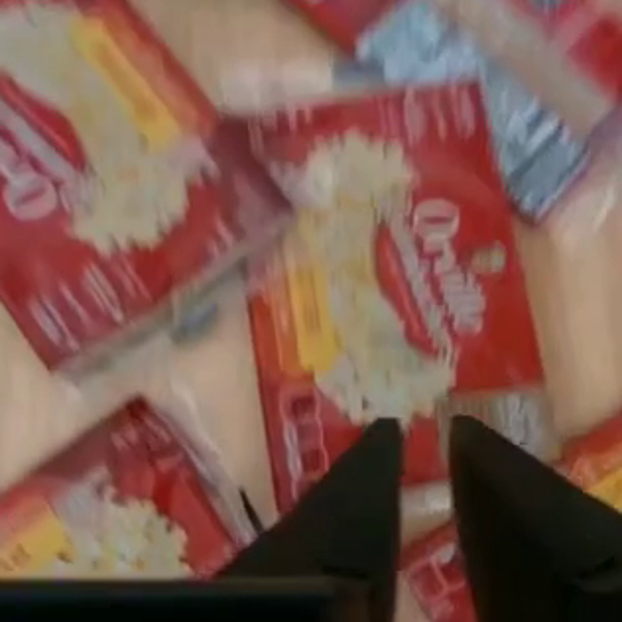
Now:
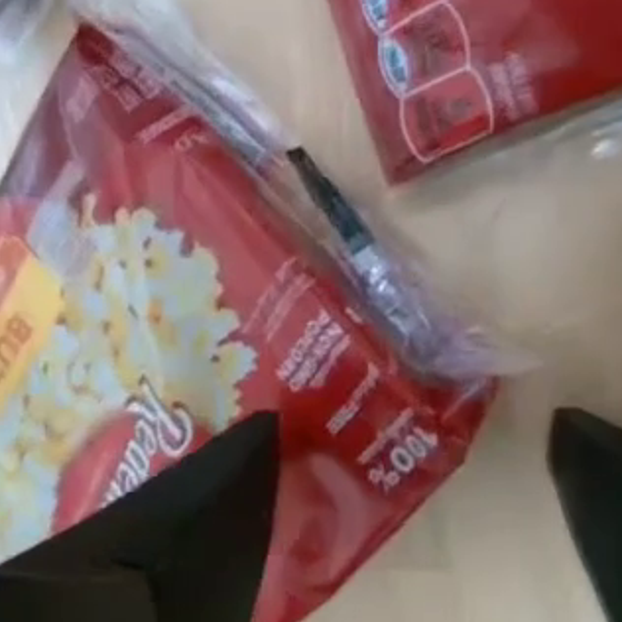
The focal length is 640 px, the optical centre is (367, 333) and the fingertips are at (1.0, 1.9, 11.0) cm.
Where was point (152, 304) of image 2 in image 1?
[139, 556]
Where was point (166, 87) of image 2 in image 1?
[175, 440]
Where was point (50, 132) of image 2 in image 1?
[92, 440]
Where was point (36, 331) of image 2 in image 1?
[34, 559]
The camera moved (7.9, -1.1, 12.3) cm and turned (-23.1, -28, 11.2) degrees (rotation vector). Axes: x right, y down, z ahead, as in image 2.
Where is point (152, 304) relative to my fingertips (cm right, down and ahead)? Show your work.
Match in image 1: (139, 556)
Lens distortion: small
Without the rotation = (139, 556) rotated by (23.1, 28, -11.2) degrees = (486, 289)
Disparity in x = 486 - 152 = 334 px
Pixels from centre = 486 - 367 = 119 px
Depth = (focal length · move right - pixels from centre · move ahead) / disparity = (640 · 7.9 - 119 · 12.3) / 334 = (5056 - 1463.7) / 334 = 3592.3 / 334 = 10.8 cm
Right of the camera = (x - centre x) · depth / focal length = (152 - 367) · 10.8 / 640 = -3.6 cm
Down from the camera = (y - centre y) · depth / focal length = (304 - 333) · 10.8 / 640 = -0.5 cm
From the fingertips = (right, down, depth) - fingertips = (-3.6, -0.5, 10.8) - (1.0, 1.9, 11.0) = (-4.6, -2.4, -0.2) cm
If I closed now, would that point be between the fingertips? no
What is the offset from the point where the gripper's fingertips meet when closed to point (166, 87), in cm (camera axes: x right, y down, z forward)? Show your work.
Match in image 1: (175, 440)
Lens distortion: small
Without the rotation = (175, 440) rotated by (23.1, 28, -11.2) degrees = (495, 179)
Disparity in x = 495 - 166 = 329 px
Pixels from centre = 495 - 367 = 128 px
Depth = (focal length · move right - pixels from centre · move ahead) / disparity = (640 · 7.9 - 128 · 12.3) / 329 = (5056 - 1574.4) / 329 = 3481.6 / 329 = 10.6 cm
Right of the camera = (x - centre x) · depth / focal length = (166 - 367) · 10.6 / 640 = -3.3 cm
Down from the camera = (y - centre y) · depth / focal length = (87 - 333) · 10.6 / 640 = -4.1 cm
From the fingertips = (right, down, depth) - fingertips = (-3.3, -4.1, 10.6) - (1.0, 1.9, 11.0) = (-4.3, -6.0, -0.4) cm
If I closed now, would that point be between the fingertips? no
